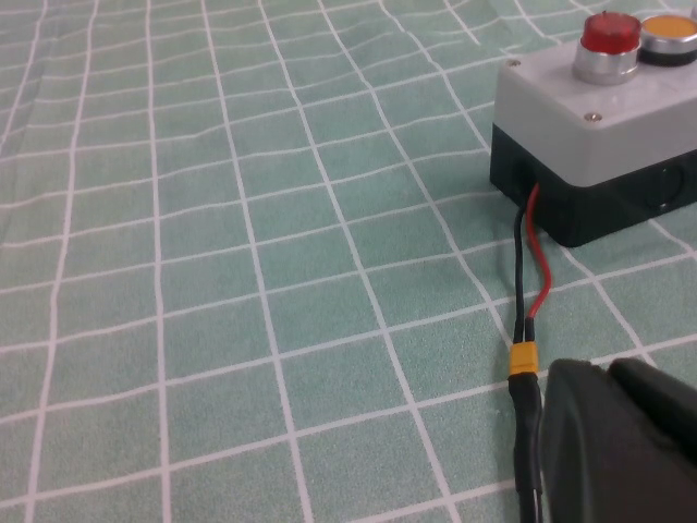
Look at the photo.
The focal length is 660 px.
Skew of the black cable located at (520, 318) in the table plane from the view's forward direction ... 16°
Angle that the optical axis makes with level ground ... 42°
